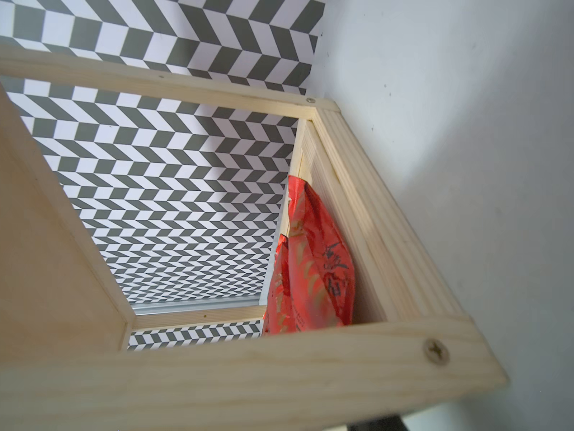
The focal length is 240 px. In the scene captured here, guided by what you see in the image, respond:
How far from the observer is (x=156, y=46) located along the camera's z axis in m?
0.25

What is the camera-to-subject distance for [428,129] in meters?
0.10

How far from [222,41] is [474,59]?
0.25 meters

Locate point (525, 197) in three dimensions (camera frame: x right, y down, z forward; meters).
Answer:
(0.063, -0.004, 0.063)

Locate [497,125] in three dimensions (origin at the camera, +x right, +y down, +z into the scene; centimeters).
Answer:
(6.2, -2.5, 7.1)

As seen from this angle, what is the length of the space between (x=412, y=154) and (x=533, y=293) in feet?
0.20

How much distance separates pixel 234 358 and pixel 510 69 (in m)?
0.11

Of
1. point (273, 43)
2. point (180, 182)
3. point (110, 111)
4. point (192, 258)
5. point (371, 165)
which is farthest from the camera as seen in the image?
point (192, 258)

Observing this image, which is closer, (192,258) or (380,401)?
(380,401)

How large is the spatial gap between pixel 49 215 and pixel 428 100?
253mm

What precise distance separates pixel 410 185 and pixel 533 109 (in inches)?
1.86

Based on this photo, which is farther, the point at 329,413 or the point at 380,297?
the point at 380,297

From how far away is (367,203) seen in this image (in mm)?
115

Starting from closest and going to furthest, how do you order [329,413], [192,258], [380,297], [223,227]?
[329,413], [380,297], [223,227], [192,258]

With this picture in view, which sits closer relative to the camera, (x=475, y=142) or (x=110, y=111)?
(x=475, y=142)

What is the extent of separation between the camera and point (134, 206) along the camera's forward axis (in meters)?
0.41

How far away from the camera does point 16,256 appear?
15.3 cm

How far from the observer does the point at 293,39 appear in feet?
0.84

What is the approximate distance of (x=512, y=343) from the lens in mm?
65

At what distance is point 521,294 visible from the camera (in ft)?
0.21

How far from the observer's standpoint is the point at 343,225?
128mm

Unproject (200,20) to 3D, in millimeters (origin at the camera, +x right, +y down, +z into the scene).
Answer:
(-83, -174, 239)

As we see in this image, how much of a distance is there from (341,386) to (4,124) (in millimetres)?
229
